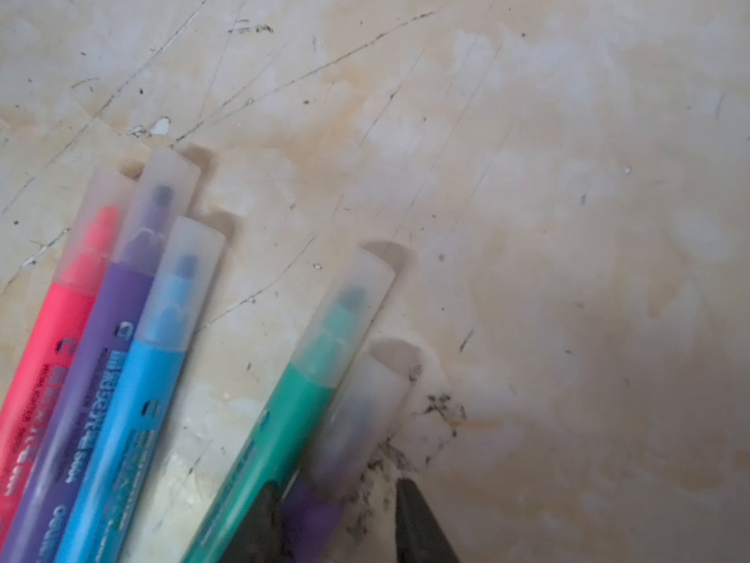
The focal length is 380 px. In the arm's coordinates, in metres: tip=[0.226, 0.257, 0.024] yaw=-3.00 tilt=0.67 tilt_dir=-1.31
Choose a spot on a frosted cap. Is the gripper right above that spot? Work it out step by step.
Frosted cap: pixel (194, 246)
Where the gripper would land: (346, 494)
Offset right in the picture ≈ -0.045 m
Offset up in the picture ≈ 0.066 m
Picture right, in the arm's axes = (cos(yaw), sin(yaw)) = (cos(-3.00), sin(-3.00)) = (-0.990, -0.141)
Picture up, in the arm's axes = (-sin(yaw), cos(yaw)) = (0.141, -0.990)
Move = offset right × picture right + offset up × picture up = -0.045 × (-0.990, -0.141) + 0.066 × (0.141, -0.990) = (0.054, -0.059) m
Target = tip + move = (0.226, 0.257) + (0.054, -0.059) = (0.280, 0.198) m
Distance to move = √(0.054² + (-0.059)²) = 0.080 m
Lined up (within 0.02 m)? 0.080 ≥ 0.02, so no
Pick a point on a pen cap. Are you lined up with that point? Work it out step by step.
Pen cap: pixel (330, 341)
Where the gripper would land: (346, 494)
Offset right in the picture ≈ -0.003 m
Offset up in the picture ≈ 0.040 m
Picture right, in the arm's axes = (cos(yaw), sin(yaw)) = (cos(-3.00), sin(-3.00)) = (-0.990, -0.141)
Picture up, in the arm's axes = (-sin(yaw), cos(yaw)) = (0.141, -0.990)
Move = offset right × picture right + offset up × picture up = -0.003 × (-0.990, -0.141) + 0.040 × (0.141, -0.990) = (0.009, -0.039) m
Target = tip + move = (0.226, 0.257) + (0.009, -0.039) = (0.235, 0.218) m
Distance to move = √(0.009² + (-0.039)²) = 0.040 m
Lined up (within 0.02 m)? 0.040 ≥ 0.02, so no
